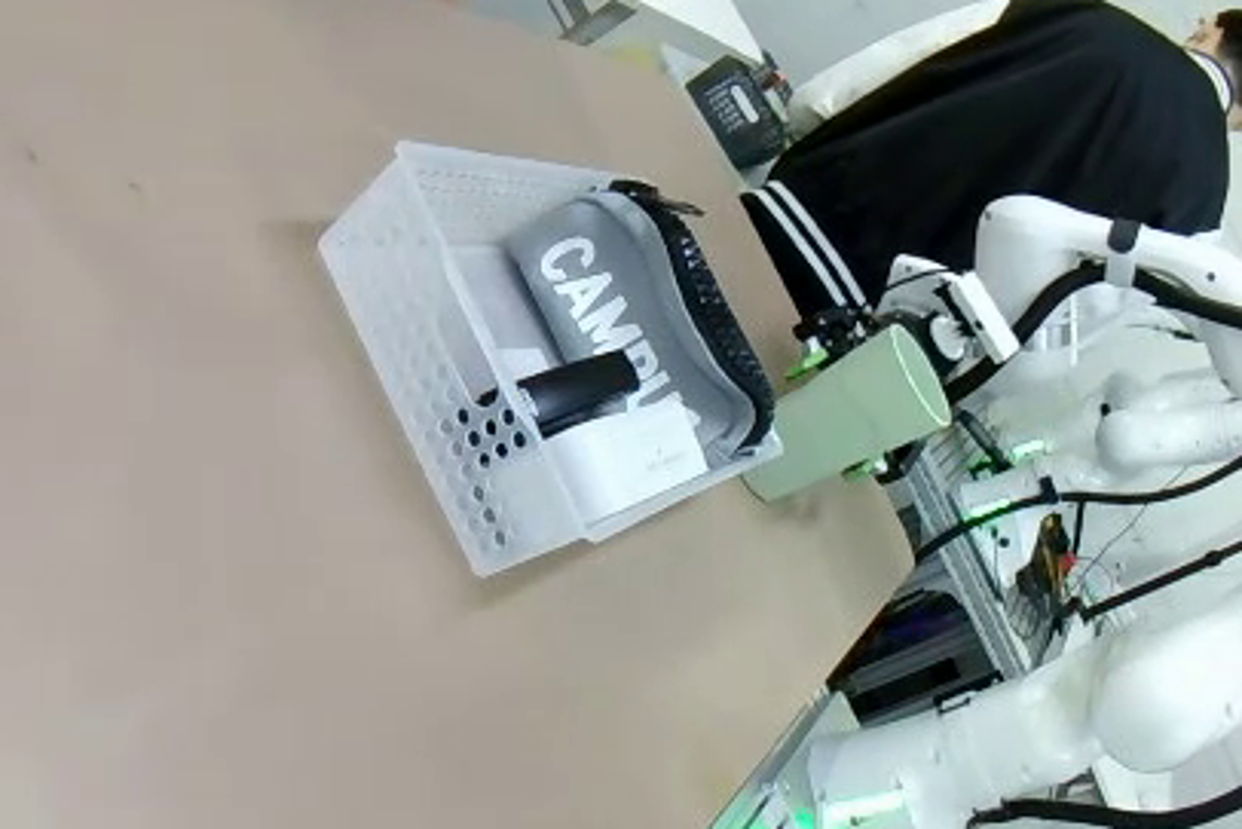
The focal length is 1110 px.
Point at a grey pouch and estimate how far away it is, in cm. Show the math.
Position in the image: (616, 270)
Edge pixels: (584, 196), (718, 464)
Span in pixels = √((718 - 584)² + (464 - 196)²) = 300 px
Physical span ≈ 18.7 cm
Distance = focal length × physical span / span in pixels = 1110 × 18.7 / 300 = 69.2 cm
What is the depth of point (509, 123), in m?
0.765
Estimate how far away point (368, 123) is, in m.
0.612
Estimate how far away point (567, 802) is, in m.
0.534
